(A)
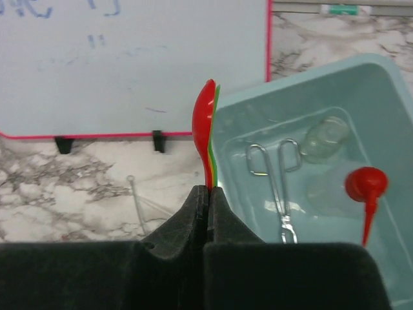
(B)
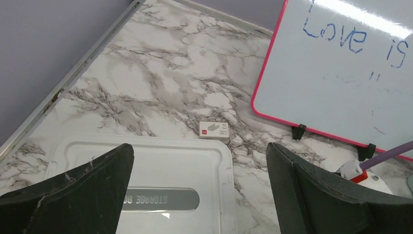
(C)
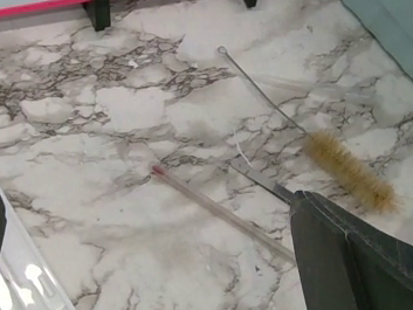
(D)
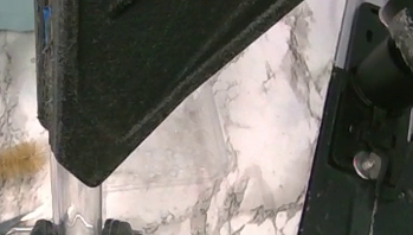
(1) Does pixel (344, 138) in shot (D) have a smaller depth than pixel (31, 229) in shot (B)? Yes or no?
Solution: No
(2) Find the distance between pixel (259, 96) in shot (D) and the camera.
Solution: 20.1 inches
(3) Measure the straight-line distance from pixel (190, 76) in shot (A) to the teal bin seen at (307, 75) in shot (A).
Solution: 5.8 inches
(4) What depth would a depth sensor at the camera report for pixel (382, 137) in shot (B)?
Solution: 18.7 inches
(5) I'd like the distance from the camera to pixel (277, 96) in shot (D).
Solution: 20.4 inches
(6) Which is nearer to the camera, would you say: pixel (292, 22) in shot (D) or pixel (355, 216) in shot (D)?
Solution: Pixel (355, 216) in shot (D)
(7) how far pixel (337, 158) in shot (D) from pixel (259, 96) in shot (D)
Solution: 3.6 inches
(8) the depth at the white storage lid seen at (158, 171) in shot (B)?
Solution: 15.7 inches
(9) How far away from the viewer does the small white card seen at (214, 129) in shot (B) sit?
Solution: 17.7 inches
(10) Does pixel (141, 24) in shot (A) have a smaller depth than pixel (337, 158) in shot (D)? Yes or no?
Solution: Yes
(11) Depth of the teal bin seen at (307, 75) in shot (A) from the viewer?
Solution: 11.1 inches
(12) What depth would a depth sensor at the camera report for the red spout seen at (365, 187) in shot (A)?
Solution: 10.0 inches
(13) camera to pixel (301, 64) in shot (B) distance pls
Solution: 17.7 inches
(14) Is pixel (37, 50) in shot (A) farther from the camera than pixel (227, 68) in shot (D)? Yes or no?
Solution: No
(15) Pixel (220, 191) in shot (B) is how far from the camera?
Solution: 15.6 inches
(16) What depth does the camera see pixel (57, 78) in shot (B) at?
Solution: 19.4 inches
